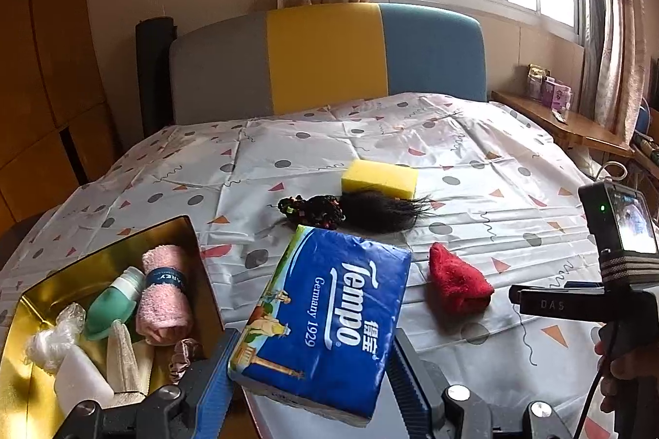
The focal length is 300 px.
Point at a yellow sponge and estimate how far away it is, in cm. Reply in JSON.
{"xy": [380, 178], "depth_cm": 39.8}
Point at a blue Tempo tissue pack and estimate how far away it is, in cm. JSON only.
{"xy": [324, 322], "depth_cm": 10.1}
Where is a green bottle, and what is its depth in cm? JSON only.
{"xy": [116, 300], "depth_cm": 24.8}
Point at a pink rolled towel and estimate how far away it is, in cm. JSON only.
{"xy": [163, 294], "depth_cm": 24.8}
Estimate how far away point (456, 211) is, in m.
0.384
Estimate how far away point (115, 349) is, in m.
0.203
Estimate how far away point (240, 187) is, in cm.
46.6
